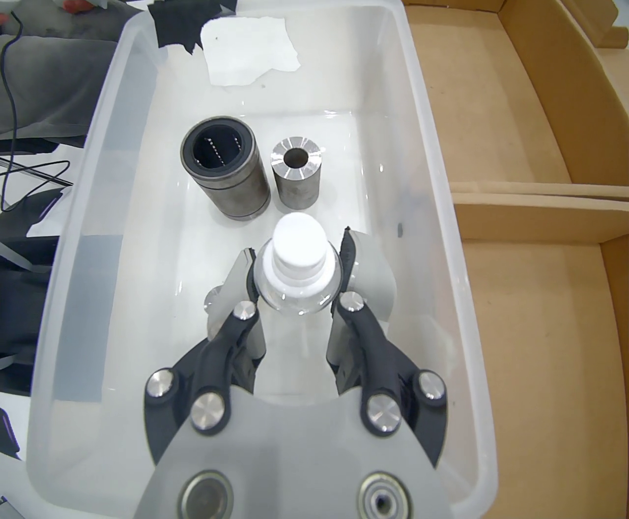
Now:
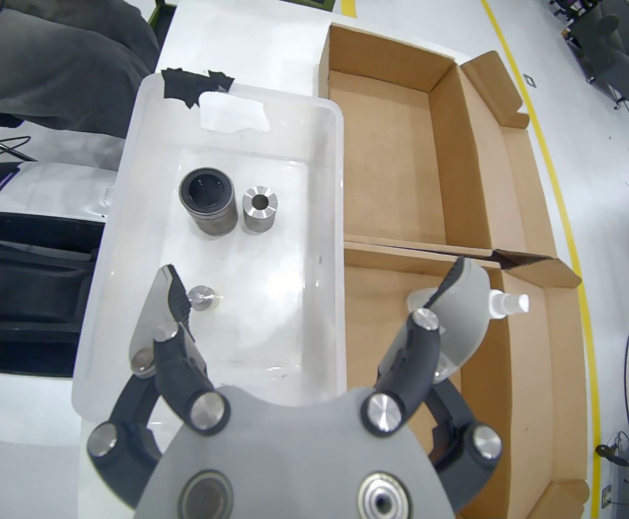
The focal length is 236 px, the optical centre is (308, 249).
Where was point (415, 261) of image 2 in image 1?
[557, 217]
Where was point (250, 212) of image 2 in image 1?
[284, 174]
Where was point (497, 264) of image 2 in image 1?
out of view
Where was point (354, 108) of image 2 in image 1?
hidden
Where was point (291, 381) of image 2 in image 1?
hidden
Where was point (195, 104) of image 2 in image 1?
[197, 45]
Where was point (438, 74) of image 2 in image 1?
out of view
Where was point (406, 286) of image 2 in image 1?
[530, 265]
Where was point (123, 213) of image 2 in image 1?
[97, 184]
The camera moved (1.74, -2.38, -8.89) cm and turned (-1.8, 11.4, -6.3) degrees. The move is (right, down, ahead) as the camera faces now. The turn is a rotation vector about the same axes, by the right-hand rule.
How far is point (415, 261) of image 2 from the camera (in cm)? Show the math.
Same point in image 1: (557, 217)
Lens distortion: too large to triangulate
Depth by eye ≈ 27.1 cm
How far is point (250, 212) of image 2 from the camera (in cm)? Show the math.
Same point in image 1: (284, 174)
Lens distortion: small
Corrected for the turn = (284, 174) rotated by (1.8, -11.4, 6.3) degrees = (244, 158)
Parallax in y = 158 − 212 = -54 px
Pixels from centre = 158 − 249 = -91 px
Depth = (focal length × move down − pixels from centre × move ahead) ÷ parallax = (236 × (-2.38) − (-91) × (-8.89)) ÷ (-54) = (-561.68 − 808.99) ÷ (-54) = -1370.67 ÷ (-54) = 25.4 cm
